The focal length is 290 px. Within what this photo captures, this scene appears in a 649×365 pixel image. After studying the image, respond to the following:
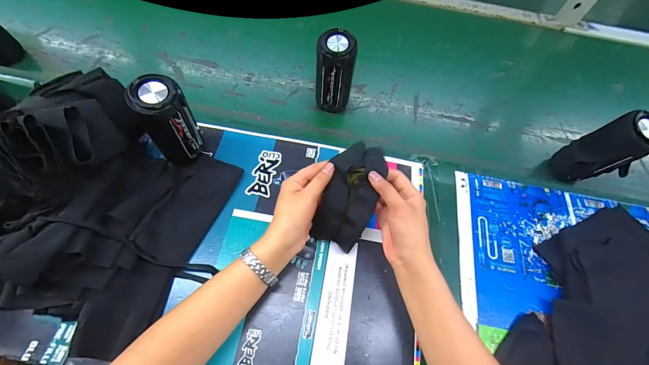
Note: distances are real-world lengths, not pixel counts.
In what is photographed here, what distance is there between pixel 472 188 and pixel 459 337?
257mm

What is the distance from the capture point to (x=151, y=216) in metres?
0.397

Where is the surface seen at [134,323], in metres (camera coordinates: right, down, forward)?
(-0.232, 0.173, 0.355)

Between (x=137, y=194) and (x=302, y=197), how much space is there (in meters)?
0.230

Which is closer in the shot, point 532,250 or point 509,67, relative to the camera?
point 532,250

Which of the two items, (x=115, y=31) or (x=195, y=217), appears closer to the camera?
(x=195, y=217)

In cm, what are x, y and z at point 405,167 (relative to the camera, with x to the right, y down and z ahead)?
(14.0, -2.6, 49.9)

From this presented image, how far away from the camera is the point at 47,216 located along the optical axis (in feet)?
1.093

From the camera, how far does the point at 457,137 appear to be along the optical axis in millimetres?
545

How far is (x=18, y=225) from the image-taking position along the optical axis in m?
0.324

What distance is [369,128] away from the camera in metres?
0.550

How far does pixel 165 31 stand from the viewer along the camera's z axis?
0.613 metres

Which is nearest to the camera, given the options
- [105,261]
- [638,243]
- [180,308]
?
[180,308]

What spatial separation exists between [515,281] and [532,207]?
0.442 ft

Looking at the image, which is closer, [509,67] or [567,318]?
[567,318]

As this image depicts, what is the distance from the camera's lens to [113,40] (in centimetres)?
58.6

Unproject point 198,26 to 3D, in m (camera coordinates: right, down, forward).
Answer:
(-0.275, -0.339, 0.632)

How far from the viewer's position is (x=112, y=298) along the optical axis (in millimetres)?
352

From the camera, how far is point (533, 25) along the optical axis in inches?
27.58

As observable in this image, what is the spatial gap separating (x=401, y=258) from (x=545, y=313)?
233 mm

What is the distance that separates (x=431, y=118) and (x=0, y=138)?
60.3cm

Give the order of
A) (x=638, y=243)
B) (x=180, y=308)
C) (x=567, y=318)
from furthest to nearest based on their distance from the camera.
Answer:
(x=638, y=243) → (x=567, y=318) → (x=180, y=308)

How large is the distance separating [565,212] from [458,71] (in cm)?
34.4
